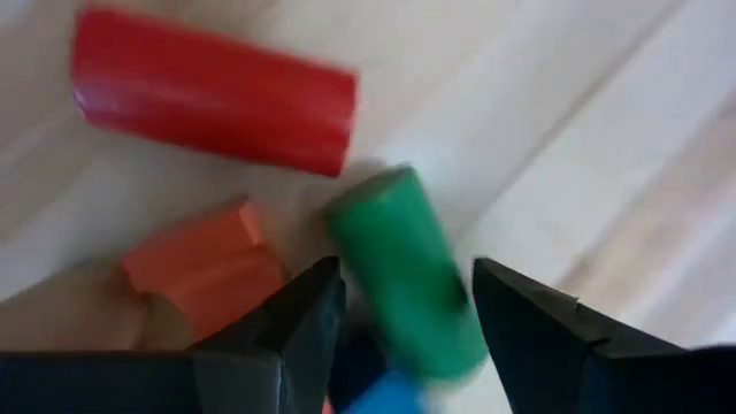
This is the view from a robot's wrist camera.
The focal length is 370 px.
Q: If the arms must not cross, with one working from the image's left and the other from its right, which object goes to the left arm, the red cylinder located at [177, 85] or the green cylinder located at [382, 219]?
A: The red cylinder.
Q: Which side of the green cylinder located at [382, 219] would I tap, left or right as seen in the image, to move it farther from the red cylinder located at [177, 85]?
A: Left.
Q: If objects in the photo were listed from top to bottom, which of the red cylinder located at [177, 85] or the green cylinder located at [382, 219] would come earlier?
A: The red cylinder.
